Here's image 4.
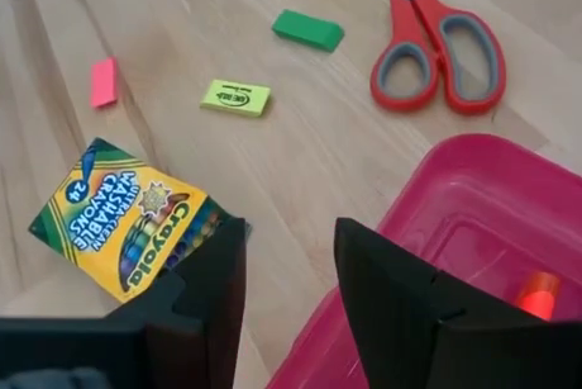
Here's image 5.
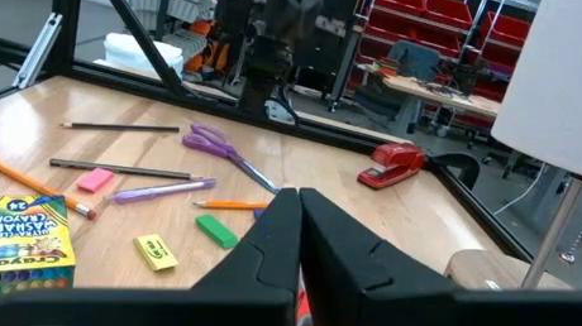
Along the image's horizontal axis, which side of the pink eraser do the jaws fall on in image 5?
right

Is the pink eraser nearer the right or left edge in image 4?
left

